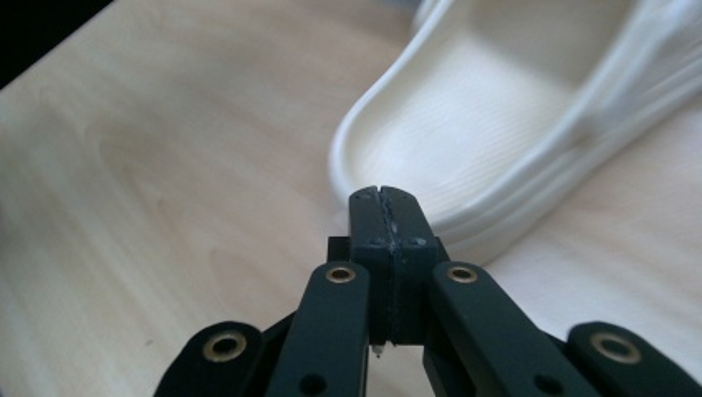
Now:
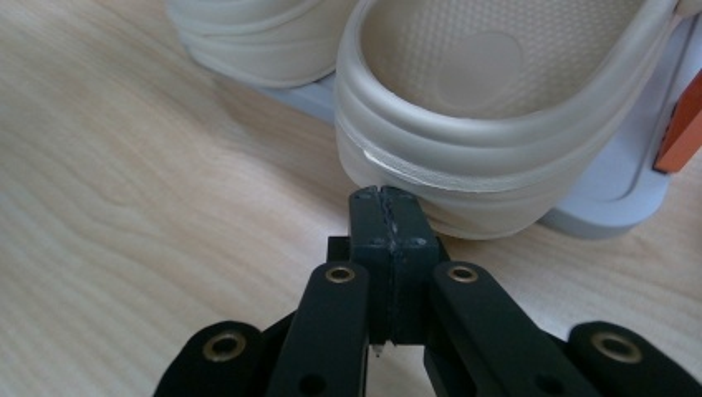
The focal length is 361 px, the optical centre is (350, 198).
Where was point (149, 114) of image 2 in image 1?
[351, 35]
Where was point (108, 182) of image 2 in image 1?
[329, 77]
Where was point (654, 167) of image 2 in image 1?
out of view
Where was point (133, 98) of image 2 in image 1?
[336, 26]
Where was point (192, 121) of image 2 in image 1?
[386, 37]
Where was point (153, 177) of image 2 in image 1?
[362, 72]
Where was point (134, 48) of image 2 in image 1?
out of view
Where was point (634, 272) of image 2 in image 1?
out of view
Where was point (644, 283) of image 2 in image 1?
out of view
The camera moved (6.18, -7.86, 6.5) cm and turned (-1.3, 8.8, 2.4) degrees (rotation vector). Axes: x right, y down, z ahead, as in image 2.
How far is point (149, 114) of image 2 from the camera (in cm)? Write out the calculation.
Same point in image 1: (351, 35)
Lens distortion: small
Corrected for the turn = (351, 35) rotated by (1.3, -8.8, -2.4) degrees = (288, 24)
Parallax in x = 288 - 149 = 139 px
Pixels from centre = 288 - 350 = -62 px
Depth = (focal length * move right - pixels from centre * move ahead) / parallax = (361 * 6.18 - (-62) * 6.5) / 139 = (2230.98 - (-403)) / 139 = 2633.98 / 139 = 18.9 cm
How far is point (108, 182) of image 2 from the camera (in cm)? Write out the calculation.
Same point in image 1: (329, 77)
Lens distortion: small
Corrected for the turn = (329, 77) rotated by (1.3, -8.8, -2.4) degrees = (267, 67)
Parallax in x = 267 - 108 = 159 px
Pixels from centre = 267 - 350 = -83 px
Depth = (focal length * move right - pixels from centre * move ahead) / parallax = (361 * 6.18 - (-83) * 6.5) / 159 = (2230.98 - (-539.5)) / 159 = 2770.48 / 159 = 17.4 cm
